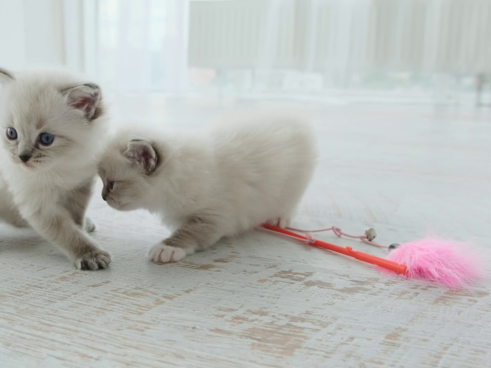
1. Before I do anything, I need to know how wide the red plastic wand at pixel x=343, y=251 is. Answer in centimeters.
0.8
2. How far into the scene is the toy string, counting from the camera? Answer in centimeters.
92.5
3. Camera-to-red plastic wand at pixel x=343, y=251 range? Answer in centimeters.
85.9
